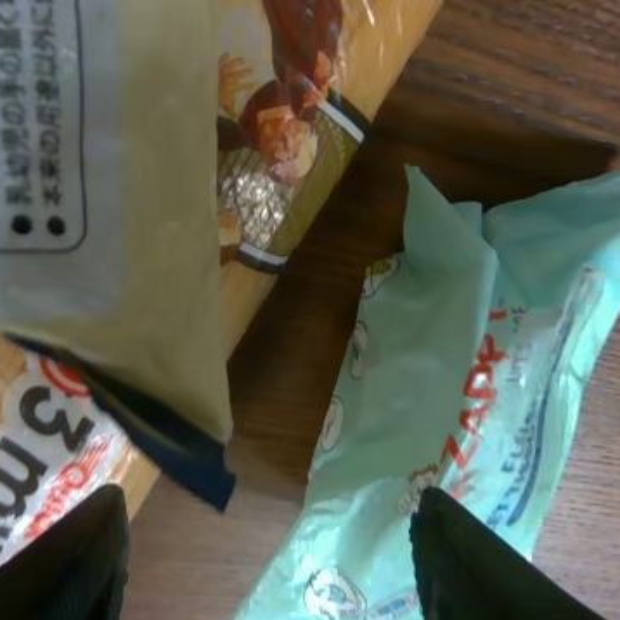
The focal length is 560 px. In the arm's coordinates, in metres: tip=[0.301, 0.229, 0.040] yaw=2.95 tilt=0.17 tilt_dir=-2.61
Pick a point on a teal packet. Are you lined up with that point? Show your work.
Teal packet: pixel (478, 373)
Spot straight below the gripper: (244, 386)
Offset right in the picture ≈ 0.038 m
Offset up in the picture ≈ 0.021 m
Picture right, in the arm's axes = (cos(yaw), sin(yaw)) = (cos(2.95), sin(2.95)) = (-0.982, 0.190)
Picture up, in the arm's axes = (-sin(yaw), cos(yaw)) = (-0.190, -0.982)
Move = offset right × picture right + offset up × picture up = 0.038 × (-0.982, 0.190) + 0.021 × (-0.190, -0.982) = (-0.041, -0.013) m
New position = tip + move = (0.301, 0.229) + (-0.041, -0.013) = (0.260, 0.216) m
Distance to move = √((-0.041)² + (-0.013)²) = 0.043 m
Lined up (within 0.02 m)? 0.043 ≥ 0.02, so no
